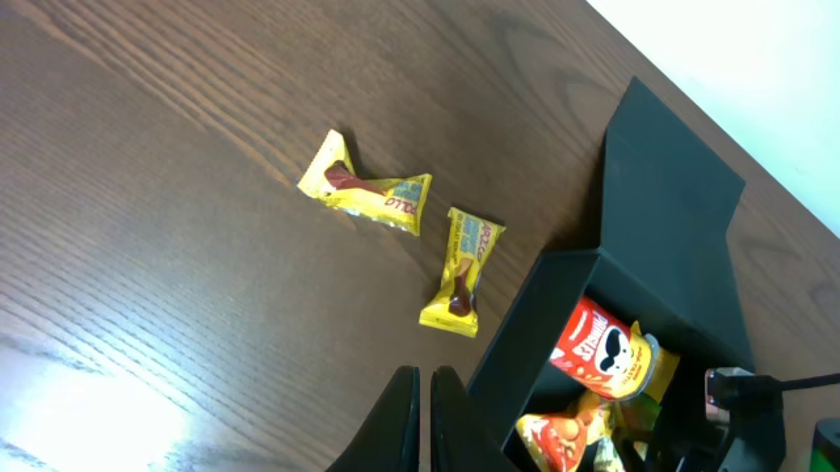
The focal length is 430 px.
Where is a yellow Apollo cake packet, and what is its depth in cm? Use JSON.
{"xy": [383, 198], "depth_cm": 33.3}
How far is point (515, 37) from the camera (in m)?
0.426
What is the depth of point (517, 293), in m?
0.404
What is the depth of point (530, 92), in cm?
42.7
